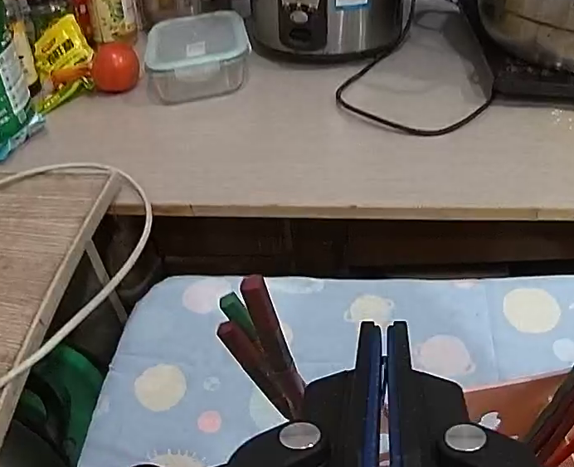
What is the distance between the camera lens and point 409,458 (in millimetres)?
77

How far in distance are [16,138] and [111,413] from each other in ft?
1.399

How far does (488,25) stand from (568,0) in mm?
151

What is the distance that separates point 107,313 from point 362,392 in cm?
61.5

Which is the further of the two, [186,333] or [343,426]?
[186,333]

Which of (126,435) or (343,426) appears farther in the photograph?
(126,435)

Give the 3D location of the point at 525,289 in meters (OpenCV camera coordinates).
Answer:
(0.222, 0.056, 0.440)

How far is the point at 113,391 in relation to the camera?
41.8 cm

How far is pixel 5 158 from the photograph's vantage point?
0.626 m

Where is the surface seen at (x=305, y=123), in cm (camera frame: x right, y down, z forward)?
(2.1, -13.6, 62.3)

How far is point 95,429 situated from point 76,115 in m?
0.476

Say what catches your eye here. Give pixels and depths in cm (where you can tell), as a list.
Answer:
- glass box [197, 55]
- grey counter [549, 171]: 51.9 cm

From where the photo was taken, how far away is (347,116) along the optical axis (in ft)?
2.059

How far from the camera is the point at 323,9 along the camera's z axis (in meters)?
0.657

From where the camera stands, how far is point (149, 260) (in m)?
0.717

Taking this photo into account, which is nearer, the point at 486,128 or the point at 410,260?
the point at 486,128

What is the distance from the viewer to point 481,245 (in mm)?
633

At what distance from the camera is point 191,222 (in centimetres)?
65.5
